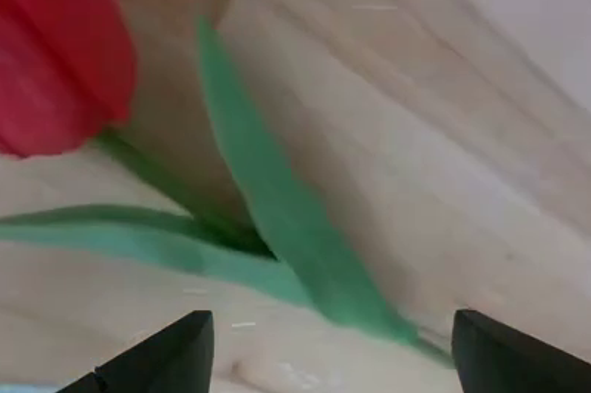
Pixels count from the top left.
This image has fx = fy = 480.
Measured left/right from the fingertips, the leaf at (157, 237) sits 4.3 centimetres to the left.
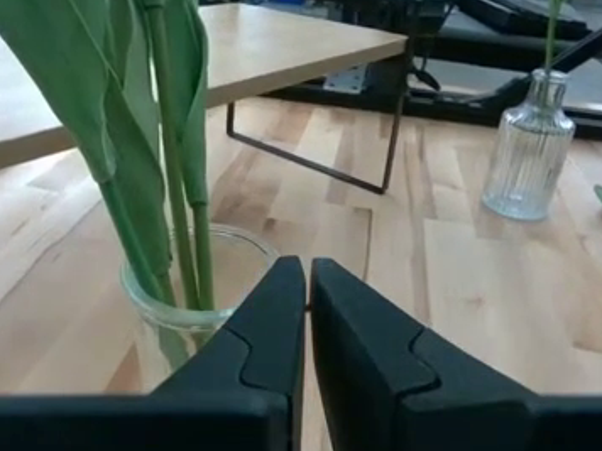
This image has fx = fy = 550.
Measured left/right from the fingertips, the thin stem at (169, 124) sits 3.6 centimetres to the left.
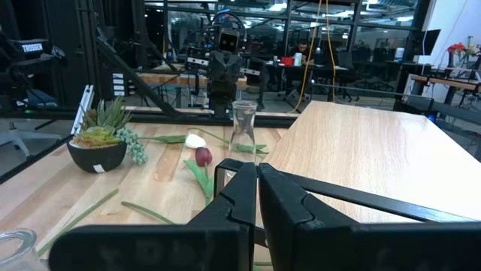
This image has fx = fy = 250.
Measured left/right from the fingertips, the leaf at (40, 251) sits 24.7 centimetres to the left.
